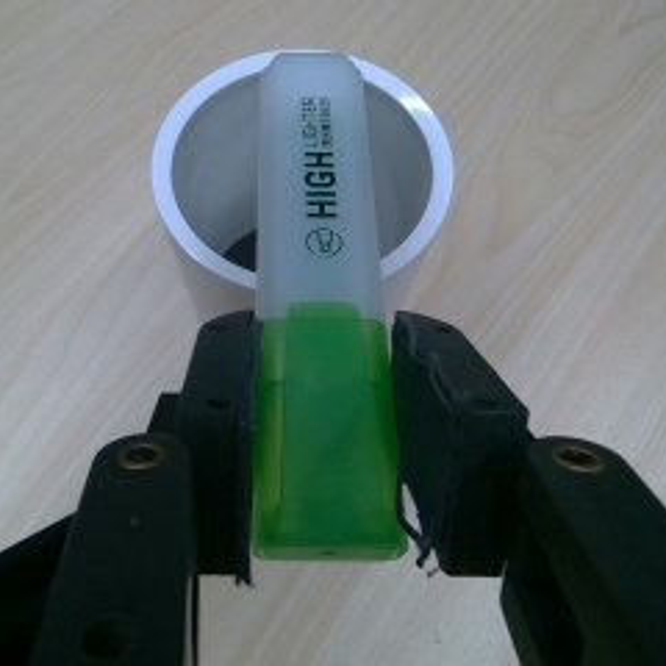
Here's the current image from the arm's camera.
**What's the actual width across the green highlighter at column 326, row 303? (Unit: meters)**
0.019

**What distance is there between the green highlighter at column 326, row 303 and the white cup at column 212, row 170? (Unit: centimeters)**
12.5

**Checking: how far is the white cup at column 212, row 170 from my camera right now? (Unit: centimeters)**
20.4

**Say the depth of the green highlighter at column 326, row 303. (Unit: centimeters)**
9.3

